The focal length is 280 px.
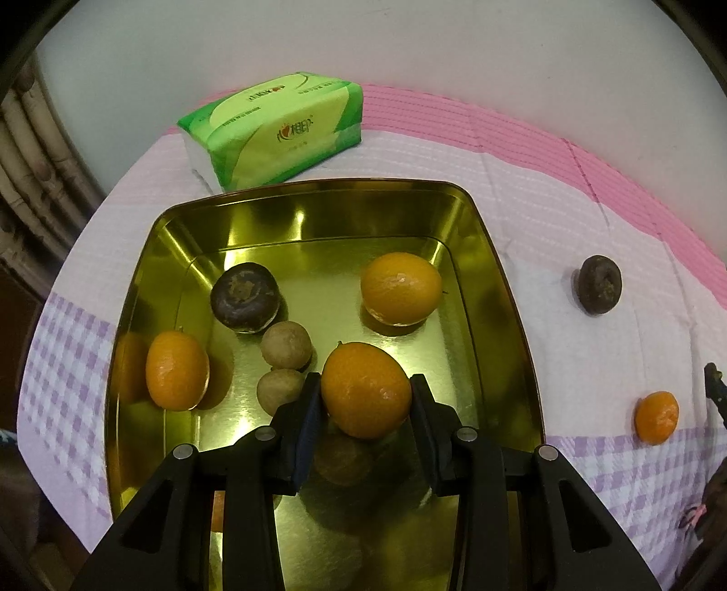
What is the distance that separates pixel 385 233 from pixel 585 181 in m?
0.287

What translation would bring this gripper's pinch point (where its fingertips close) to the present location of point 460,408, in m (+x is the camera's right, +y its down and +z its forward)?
(0.049, 0.017, 0.000)

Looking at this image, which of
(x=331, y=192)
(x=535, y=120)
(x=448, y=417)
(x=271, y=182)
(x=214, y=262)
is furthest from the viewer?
(x=535, y=120)

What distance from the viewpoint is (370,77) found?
0.295 metres

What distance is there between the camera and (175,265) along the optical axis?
139 mm

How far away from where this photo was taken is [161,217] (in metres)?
0.121

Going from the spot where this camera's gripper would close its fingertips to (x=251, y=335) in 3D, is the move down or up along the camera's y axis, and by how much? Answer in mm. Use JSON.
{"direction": "up", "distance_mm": 20}

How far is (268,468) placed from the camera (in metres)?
0.067

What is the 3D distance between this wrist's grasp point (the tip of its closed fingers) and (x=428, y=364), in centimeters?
3.5

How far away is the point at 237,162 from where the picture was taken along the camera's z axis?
0.155m

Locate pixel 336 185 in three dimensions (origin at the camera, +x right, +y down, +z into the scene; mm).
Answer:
(-14, -62, 133)

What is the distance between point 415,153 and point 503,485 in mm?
249

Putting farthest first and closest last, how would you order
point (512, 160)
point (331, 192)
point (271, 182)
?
point (512, 160) → point (271, 182) → point (331, 192)

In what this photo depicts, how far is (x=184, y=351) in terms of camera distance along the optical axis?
109 millimetres

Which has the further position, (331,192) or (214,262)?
(214,262)

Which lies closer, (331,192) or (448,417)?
(448,417)

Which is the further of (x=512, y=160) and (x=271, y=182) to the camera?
(x=512, y=160)

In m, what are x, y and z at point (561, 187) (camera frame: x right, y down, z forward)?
(0.209, -0.127, 0.221)

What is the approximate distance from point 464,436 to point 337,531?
0.086 m

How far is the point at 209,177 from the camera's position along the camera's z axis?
0.174 meters

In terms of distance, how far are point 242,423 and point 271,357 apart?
0.040 m

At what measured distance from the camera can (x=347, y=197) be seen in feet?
0.461

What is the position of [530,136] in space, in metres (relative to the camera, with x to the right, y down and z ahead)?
(0.218, -0.223, 0.266)

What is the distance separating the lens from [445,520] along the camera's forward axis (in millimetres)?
105

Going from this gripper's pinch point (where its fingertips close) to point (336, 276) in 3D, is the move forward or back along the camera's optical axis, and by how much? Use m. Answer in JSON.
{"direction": "forward", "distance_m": 0.030}

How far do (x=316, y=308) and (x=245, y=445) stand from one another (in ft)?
0.300

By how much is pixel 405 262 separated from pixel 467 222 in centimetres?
4.3
